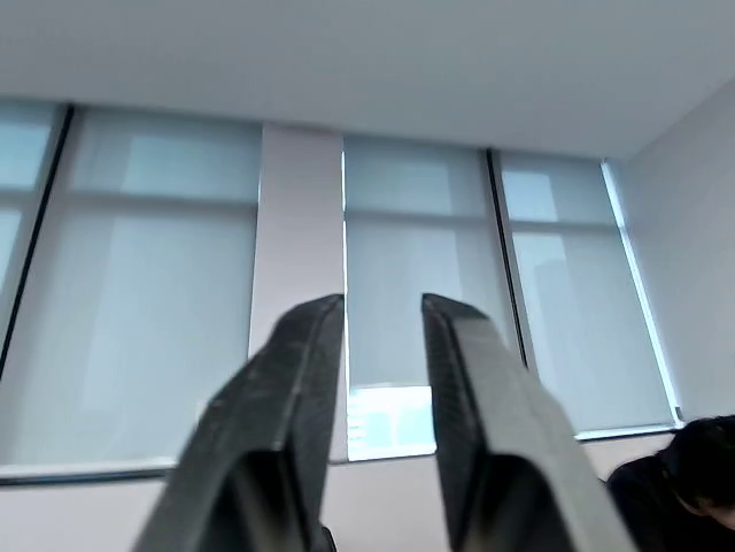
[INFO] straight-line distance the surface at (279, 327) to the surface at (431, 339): 3.3cm
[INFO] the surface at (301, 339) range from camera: 6.8cm
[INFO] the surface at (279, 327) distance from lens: 7.2cm
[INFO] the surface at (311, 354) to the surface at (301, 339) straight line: 0.4cm
